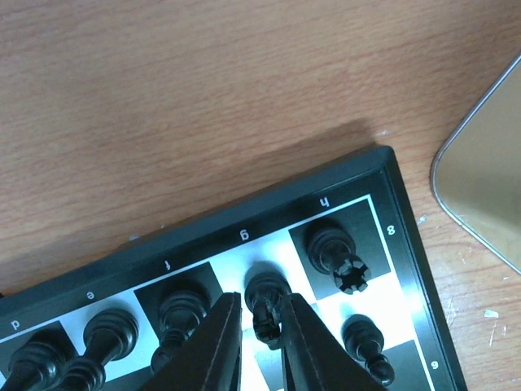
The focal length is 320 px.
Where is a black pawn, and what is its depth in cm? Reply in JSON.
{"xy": [362, 337], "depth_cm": 12.1}
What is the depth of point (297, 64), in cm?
12.3
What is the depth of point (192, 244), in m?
0.118
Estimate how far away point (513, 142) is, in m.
0.127
